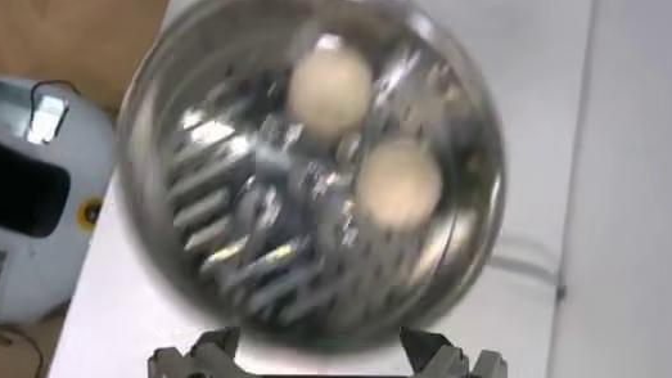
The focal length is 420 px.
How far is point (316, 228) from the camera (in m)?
0.374
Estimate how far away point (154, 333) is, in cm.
48.5
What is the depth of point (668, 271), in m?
0.433
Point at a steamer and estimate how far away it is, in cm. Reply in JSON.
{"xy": [220, 242], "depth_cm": 36.0}
